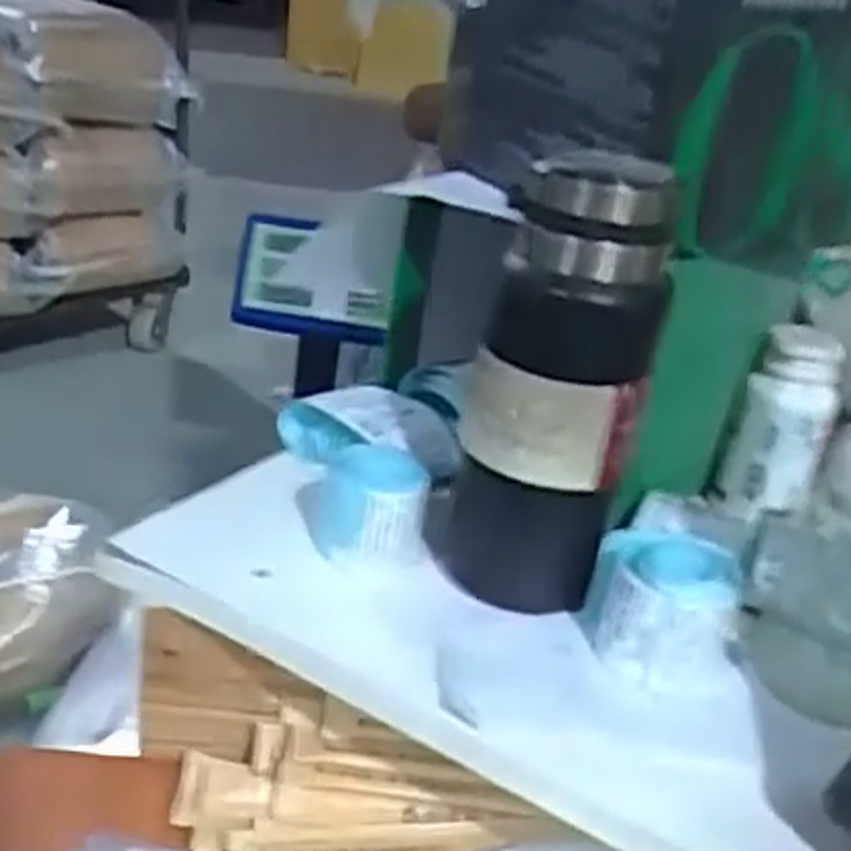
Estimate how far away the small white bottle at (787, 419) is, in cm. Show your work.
Opposite edges: (814, 326), (752, 515)
Real size: about 11.5 cm
Size in pixels = sqrt((814 - 752)^2 + (515 - 326)^2) = 199 px
Focal length: about 1180 px
Depth = focal length * real size / size in pixels = 1180 * 11.5 / 199 = 68.2 cm
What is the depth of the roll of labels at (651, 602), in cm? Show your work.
Opposite edges: (661, 531), (661, 691)
Real size: about 7.6 cm
Size in pixels = 691 - 531 = 160 px
Depth = focal length * real size / size in pixels = 1180 * 7.6 / 160 = 56.0 cm
